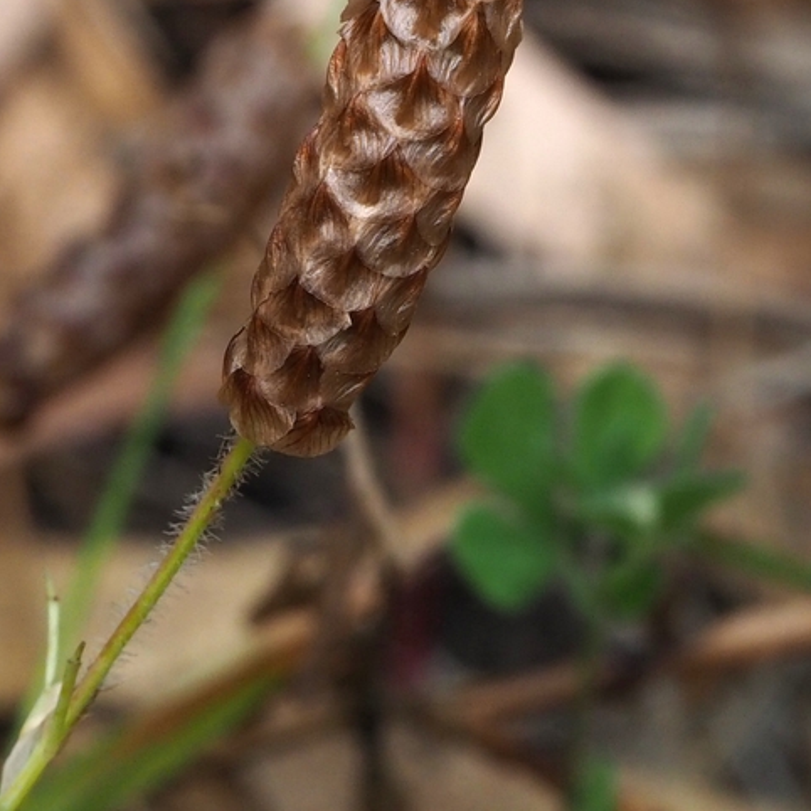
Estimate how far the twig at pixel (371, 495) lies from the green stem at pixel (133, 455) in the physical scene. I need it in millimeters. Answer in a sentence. The distance separating the green stem at pixel (133, 455) and the twig at pixel (371, 495) is roughly 12 mm.
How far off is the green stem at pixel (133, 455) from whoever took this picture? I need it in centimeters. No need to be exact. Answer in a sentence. In camera coordinates, the green stem at pixel (133, 455) has a depth of 9 cm.
